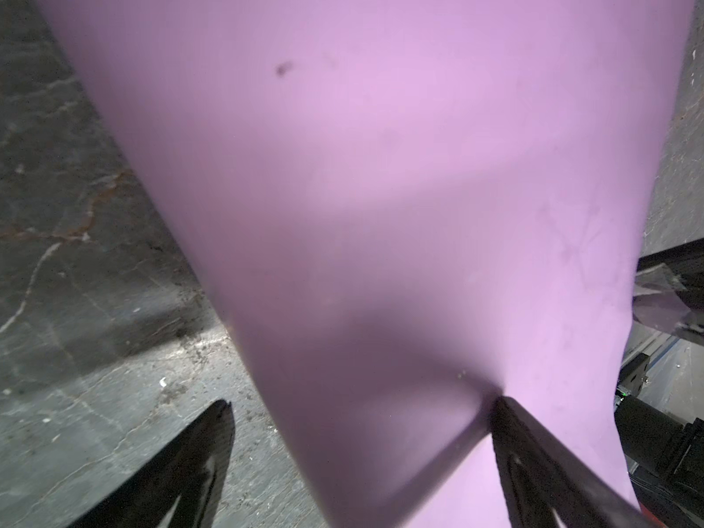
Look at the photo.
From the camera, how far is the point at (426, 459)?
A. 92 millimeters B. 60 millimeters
A

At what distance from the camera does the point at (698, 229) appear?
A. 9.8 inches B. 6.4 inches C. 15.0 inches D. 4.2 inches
C

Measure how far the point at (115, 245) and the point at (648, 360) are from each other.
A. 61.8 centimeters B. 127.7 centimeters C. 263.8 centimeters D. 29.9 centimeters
A

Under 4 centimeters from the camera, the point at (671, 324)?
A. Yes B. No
B

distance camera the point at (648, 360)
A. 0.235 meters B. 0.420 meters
B

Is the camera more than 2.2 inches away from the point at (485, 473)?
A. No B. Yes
B

